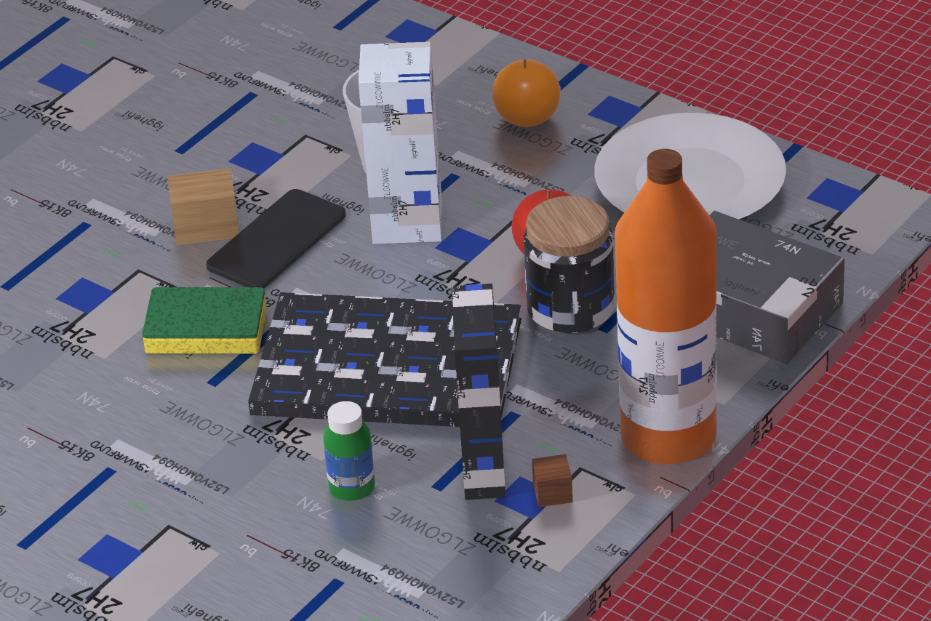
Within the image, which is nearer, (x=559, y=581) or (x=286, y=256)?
(x=559, y=581)

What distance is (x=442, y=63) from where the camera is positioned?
11.244 ft

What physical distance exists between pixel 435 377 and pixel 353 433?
0.538 feet

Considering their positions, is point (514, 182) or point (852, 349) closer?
point (514, 182)

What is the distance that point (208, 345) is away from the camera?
306.6 cm

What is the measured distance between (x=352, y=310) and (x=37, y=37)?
2.043 feet

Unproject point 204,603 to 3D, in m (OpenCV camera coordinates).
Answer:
(-0.227, 0.255, 2.813)

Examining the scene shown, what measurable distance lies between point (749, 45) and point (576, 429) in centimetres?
210.2

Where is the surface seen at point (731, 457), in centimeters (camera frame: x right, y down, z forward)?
(24.2, 13.4, 294.2)

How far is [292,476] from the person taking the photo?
293.4 centimetres

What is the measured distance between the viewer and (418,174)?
313.7cm

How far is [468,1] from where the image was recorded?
510.6cm

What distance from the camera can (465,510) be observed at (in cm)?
288.8

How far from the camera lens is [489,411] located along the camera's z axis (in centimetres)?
283.2

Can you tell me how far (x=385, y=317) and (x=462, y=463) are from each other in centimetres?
25.5

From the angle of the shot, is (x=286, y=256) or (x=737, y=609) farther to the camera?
(x=737, y=609)

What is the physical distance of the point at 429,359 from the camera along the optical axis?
9.925ft
